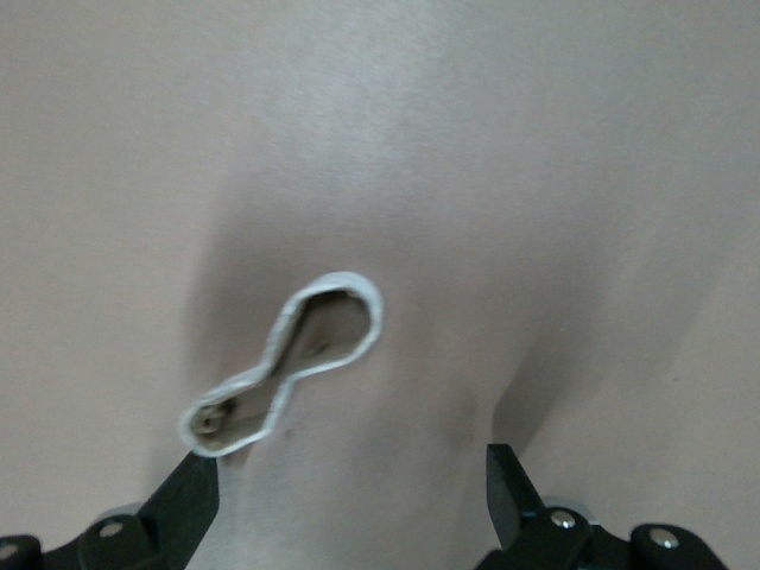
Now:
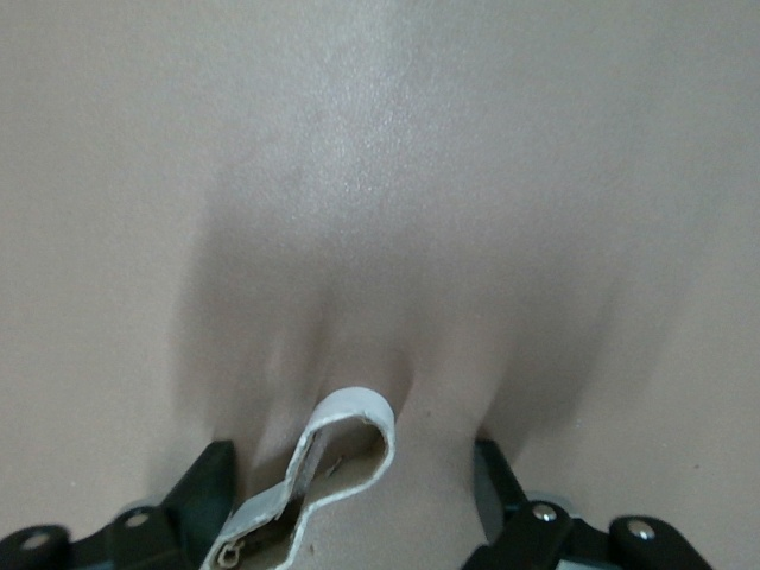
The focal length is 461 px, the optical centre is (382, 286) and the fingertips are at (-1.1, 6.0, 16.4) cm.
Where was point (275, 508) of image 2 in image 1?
[256, 375]
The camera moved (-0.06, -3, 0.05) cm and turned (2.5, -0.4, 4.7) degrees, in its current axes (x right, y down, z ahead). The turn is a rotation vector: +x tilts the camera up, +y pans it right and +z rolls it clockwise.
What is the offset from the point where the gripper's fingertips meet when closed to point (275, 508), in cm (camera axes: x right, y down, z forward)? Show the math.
Same point in image 1: (256, 375)
Lens distortion: small
Without the rotation = (256, 375) rotated by (-2.5, 0.4, -4.7) degrees = (267, 406)
Shift in y = 406 - 508 = -102 px
Pixels from centre = 406 - 286 = 120 px
Depth = (focal length * move down - pixels from centre * move ahead) / shift = (461 * (-3) - 120 * 0.05) / (-102) = (-1383 - 6) / (-102) = -1389 / (-102) = 13.6 cm
Right of the camera = (x - centre x) * depth / focal length = (275 - 382) * 13.6 / 461 = -3.2 cm
Down from the camera = (y - centre y) * depth / focal length = (508 - 286) * 13.6 / 461 = 6.5 cm
From the fingertips = (right, down, depth) - fingertips = (-3.2, 6.5, 13.6) - (-1.1, 6.0, 16.4) = (-2.1, 0.5, -2.8) cm
Is that point where the fingertips would close? maybe
